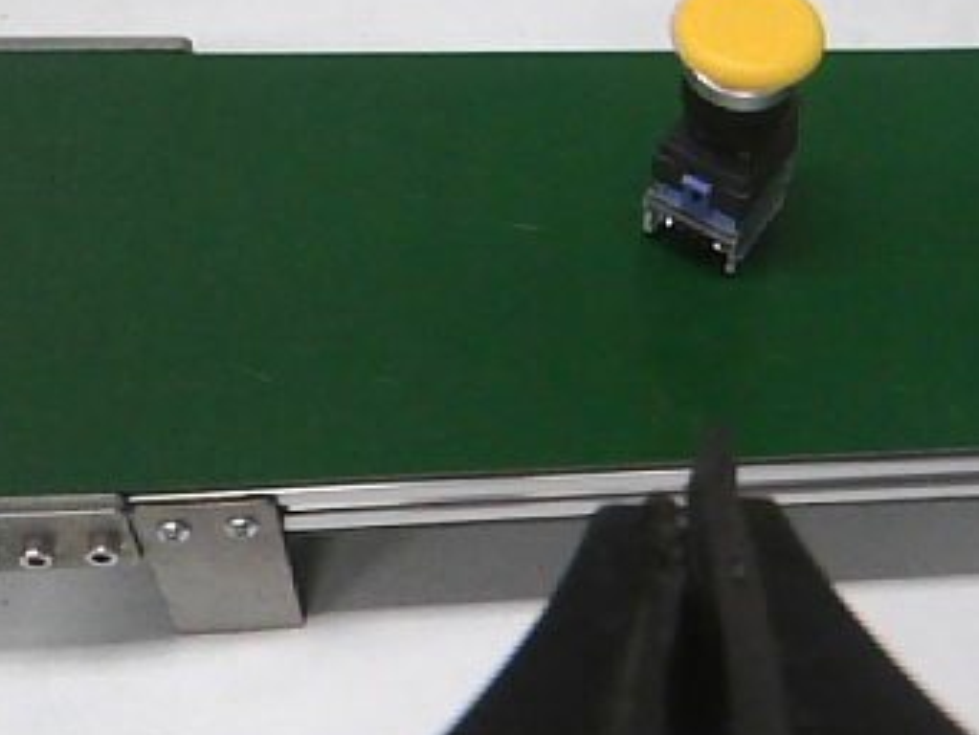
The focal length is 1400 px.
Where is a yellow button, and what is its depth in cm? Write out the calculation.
Pixel: (747, 33)
Opposite edges: (673, 33), (822, 33)
Size in pixels = 822 − 673 = 149 px
Physical size ≈ 3.5 cm
Depth = focal length × physical size / size in pixels = 1400 × 3.5 / 149 = 32.9 cm
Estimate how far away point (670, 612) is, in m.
0.10
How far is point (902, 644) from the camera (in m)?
0.40
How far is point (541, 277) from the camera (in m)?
0.38
